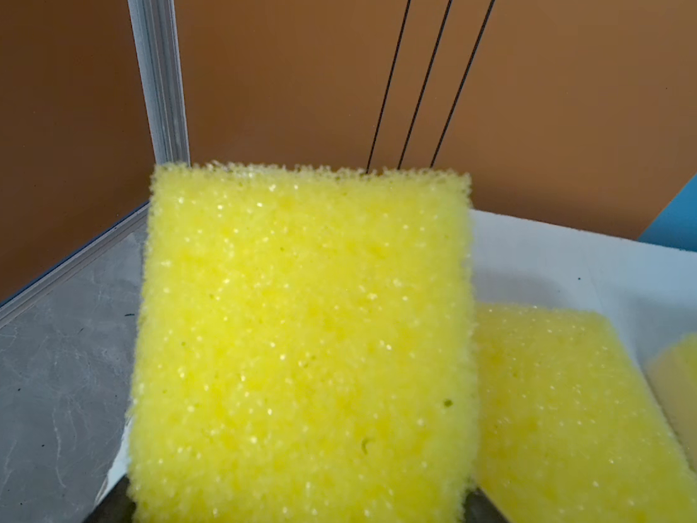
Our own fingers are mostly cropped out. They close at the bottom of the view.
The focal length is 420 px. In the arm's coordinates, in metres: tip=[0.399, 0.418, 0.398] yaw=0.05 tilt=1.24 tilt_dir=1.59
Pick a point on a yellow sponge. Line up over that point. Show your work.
Yellow sponge: pixel (303, 343)
Where the gripper would land: (306, 497)
Gap right in the picture ≈ -0.003 m
Gap up in the picture ≈ 0.013 m
Picture right, in the arm's axes = (cos(yaw), sin(yaw)) = (cos(0.05), sin(0.05)) = (0.999, 0.050)
Picture up, in the arm's axes = (-sin(yaw), cos(yaw)) = (-0.050, 0.999)
Move = gap right × picture right + gap up × picture up = -0.003 × (0.999, 0.050) + 0.013 × (-0.050, 0.999) = (-0.004, 0.013) m
Goal = tip + move = (0.399, 0.418) + (-0.004, 0.013) = (0.395, 0.431) m
Length of the move = √((-0.004)² + 0.013²) = 0.014 m
Lined up to begin with (within 0.02 m)? 0.014 < 0.02, so yes
